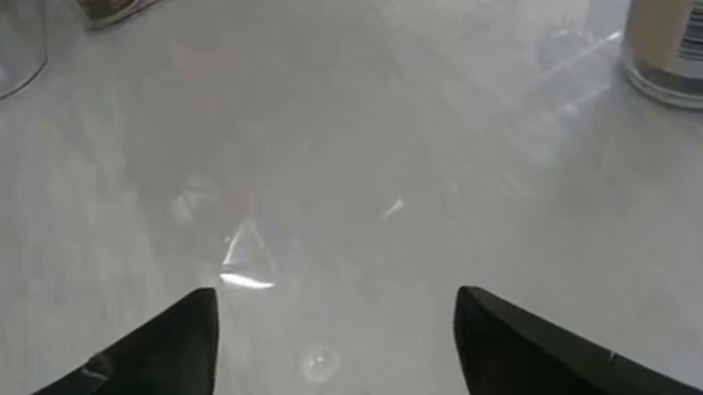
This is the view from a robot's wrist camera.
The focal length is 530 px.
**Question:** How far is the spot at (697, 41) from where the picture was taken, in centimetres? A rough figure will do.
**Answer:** roughly 19 cm

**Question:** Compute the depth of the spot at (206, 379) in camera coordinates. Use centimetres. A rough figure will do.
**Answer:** roughly 9 cm

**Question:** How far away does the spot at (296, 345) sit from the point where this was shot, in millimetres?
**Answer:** roughly 191 mm

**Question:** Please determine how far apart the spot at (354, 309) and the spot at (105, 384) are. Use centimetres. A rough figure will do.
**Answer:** roughly 14 cm

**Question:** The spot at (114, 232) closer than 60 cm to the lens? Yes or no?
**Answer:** yes

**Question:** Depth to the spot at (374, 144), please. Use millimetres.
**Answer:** roughly 243 mm

